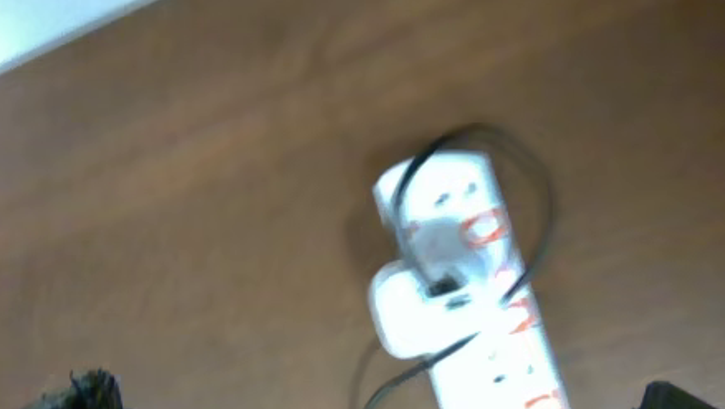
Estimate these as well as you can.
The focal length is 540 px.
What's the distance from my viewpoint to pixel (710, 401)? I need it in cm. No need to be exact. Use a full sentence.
The image puts pixel (710, 401) at a depth of 30 centimeters.
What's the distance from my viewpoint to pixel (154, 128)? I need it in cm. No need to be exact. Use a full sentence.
The image puts pixel (154, 128) at a depth of 40 centimeters.
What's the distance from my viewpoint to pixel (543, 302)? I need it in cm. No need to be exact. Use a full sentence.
The image puts pixel (543, 302) at a depth of 33 centimeters.
